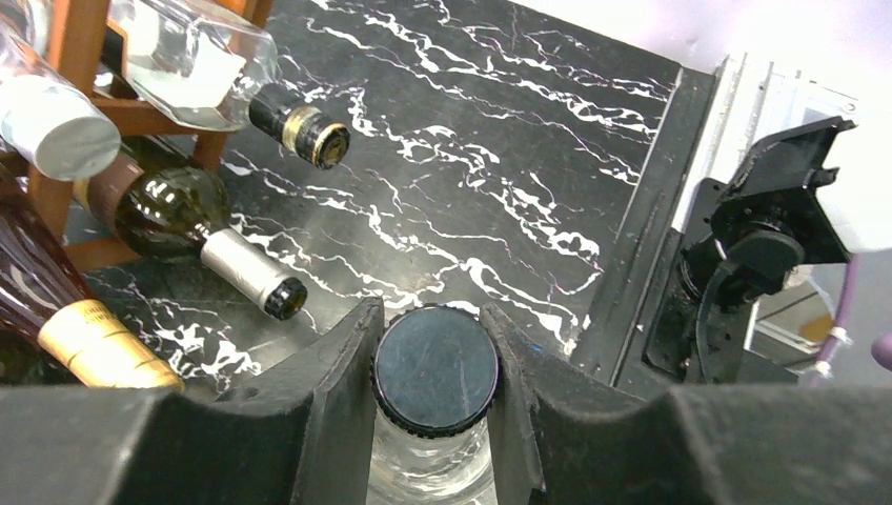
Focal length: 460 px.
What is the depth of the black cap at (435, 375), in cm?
9.8
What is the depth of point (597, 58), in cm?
50.4
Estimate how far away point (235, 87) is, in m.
0.26
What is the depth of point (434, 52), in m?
0.50
